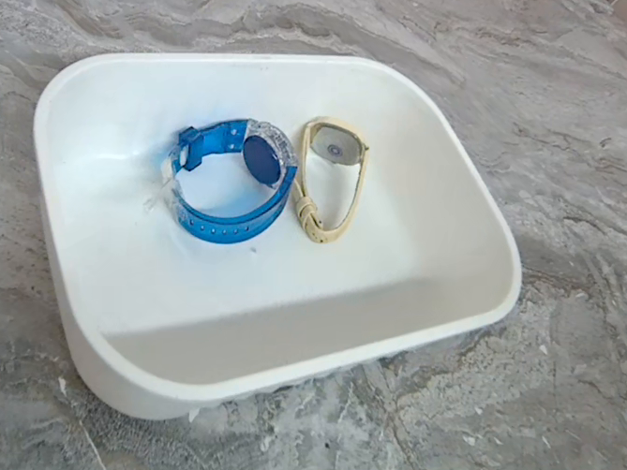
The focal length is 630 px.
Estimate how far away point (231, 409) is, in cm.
29.9
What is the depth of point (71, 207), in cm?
31.4
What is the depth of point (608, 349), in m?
0.41
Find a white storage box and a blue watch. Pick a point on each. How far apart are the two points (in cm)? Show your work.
White storage box: at (200, 324), depth: about 31.2 cm
Blue watch: at (256, 140), depth: about 35.4 cm
Gap in the image plane: about 9.2 cm
Depth gap = 35.4 - 31.2 = 4.2 cm
Straight-line distance = sqrt(gap in the image plane^2 + depth gap^2) = sqrt(9.2^2 + 4.2^2) = 10.1 cm
